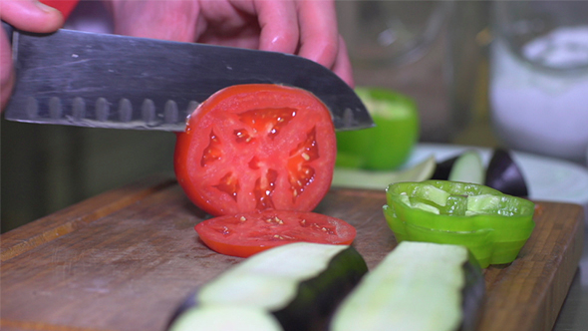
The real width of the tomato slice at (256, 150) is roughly 0.069 m.
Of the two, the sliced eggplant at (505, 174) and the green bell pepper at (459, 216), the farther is the sliced eggplant.
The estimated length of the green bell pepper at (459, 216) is 0.071 m.
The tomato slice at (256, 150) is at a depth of 0.509 m.
